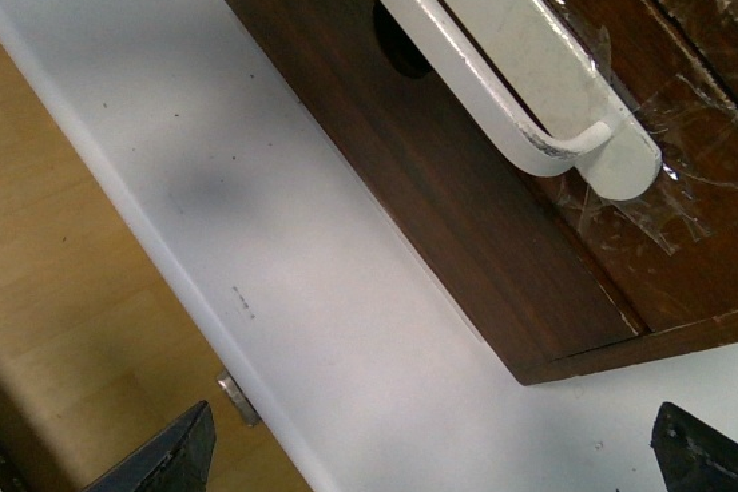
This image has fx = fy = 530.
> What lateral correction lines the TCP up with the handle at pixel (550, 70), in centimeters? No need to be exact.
5 cm right.
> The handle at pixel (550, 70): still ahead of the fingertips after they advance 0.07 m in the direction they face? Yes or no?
Yes
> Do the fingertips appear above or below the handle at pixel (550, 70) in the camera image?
Below.
